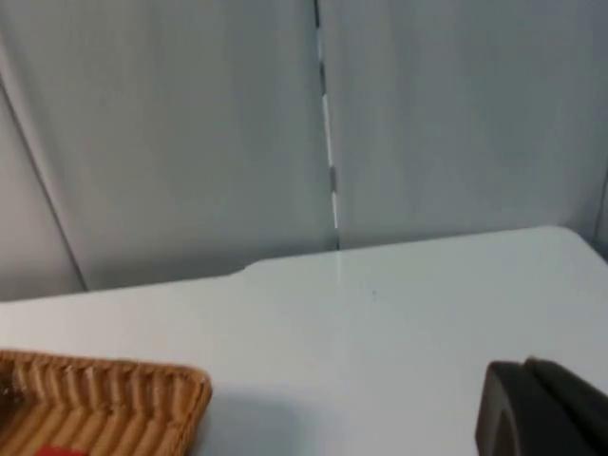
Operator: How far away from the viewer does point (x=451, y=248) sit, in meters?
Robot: roughly 0.870 metres
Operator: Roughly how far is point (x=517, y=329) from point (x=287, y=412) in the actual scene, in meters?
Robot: roughly 0.299 metres
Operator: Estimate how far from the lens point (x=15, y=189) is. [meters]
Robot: roughly 0.846 metres
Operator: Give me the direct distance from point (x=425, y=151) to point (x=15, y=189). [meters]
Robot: roughly 0.592 metres
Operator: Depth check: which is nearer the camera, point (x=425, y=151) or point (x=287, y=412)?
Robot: point (x=287, y=412)
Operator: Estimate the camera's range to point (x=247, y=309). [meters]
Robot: roughly 0.786 metres
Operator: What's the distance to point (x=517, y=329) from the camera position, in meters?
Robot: roughly 0.708 metres
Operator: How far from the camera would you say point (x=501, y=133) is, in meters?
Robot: roughly 0.810 metres
